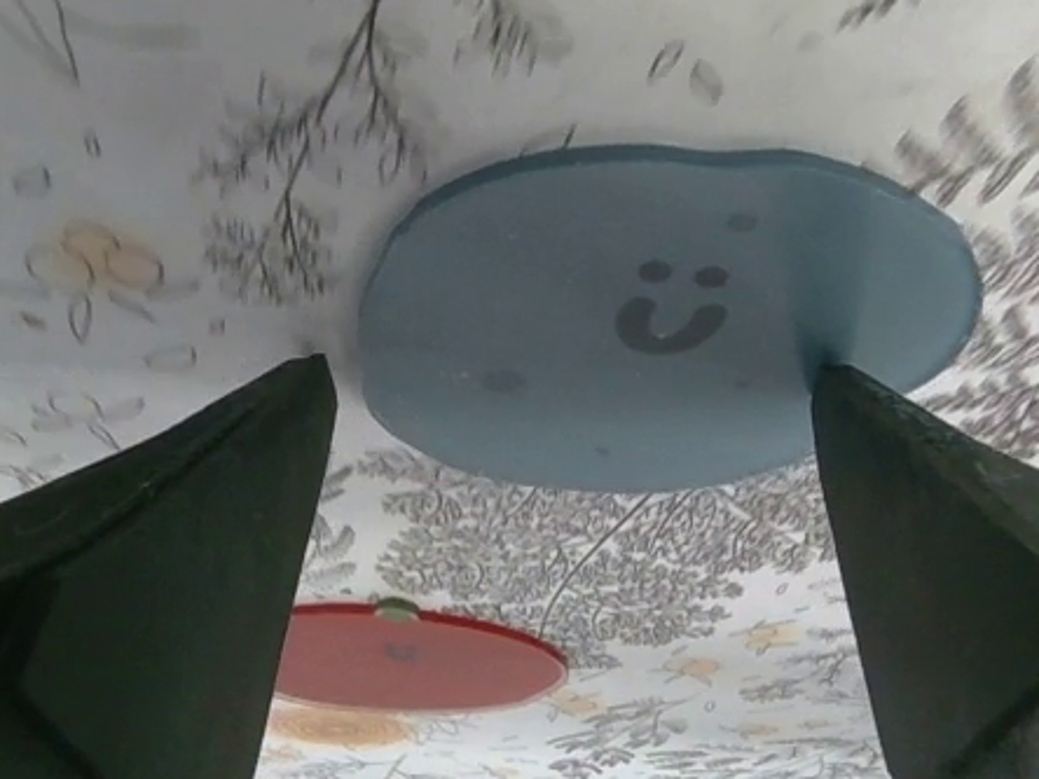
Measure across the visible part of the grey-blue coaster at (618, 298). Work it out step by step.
Actual size ~ 8.6 cm
Opposite edges: (362, 306), (967, 334)
Size in the image = sqrt((967 - 362)**2 + (334 - 306)**2) = 606 px
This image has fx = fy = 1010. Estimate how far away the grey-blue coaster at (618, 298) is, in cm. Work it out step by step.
Depth = focal length * actual size / size in the image = 1010 * 8.6 / 606 = 14.3 cm
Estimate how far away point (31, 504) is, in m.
0.089
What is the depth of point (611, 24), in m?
0.102
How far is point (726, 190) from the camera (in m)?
0.119
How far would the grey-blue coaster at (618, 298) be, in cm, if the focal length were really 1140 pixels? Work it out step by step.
Depth = focal length * actual size / size in the image = 1140 * 8.6 / 606 = 16.2 cm
